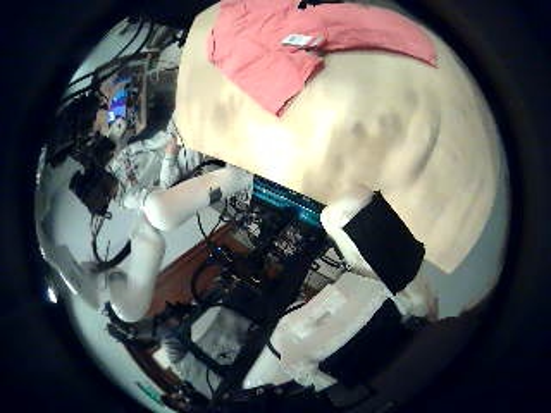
proximity winner the point at (228, 147) vs the point at (274, 148) ... The point at (274, 148).
the point at (377, 124) depth value ... 7 inches.
nearer of the point at (185, 238) and the point at (281, 133) ... The point at (281, 133).
Euclidean distance the point at (281, 133) to the point at (312, 226) ... 11 inches.
the point at (274, 148) distance from the point at (228, 147) ... 7 inches.
